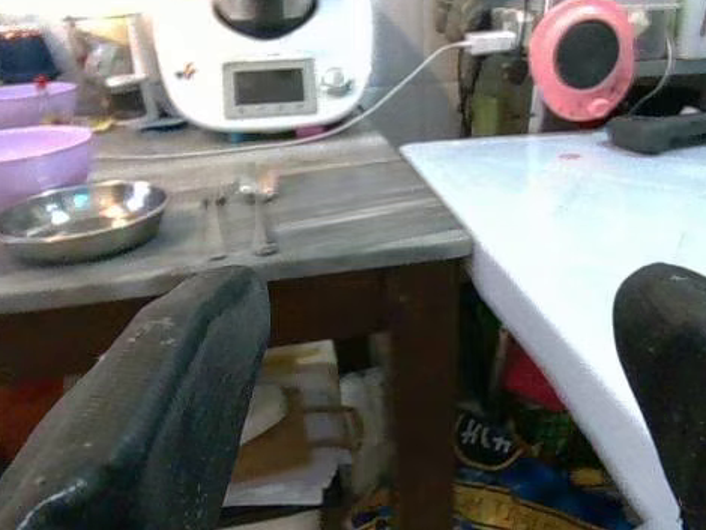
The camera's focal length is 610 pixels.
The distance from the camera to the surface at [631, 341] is 9.2 centimetres.
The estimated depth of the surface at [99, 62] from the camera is 96.0 centimetres.
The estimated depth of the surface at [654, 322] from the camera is 8.5 centimetres.
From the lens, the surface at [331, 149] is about 75.3 centimetres away.
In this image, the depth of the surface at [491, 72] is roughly 96.9 centimetres.
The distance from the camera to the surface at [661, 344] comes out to 8.2 centimetres.
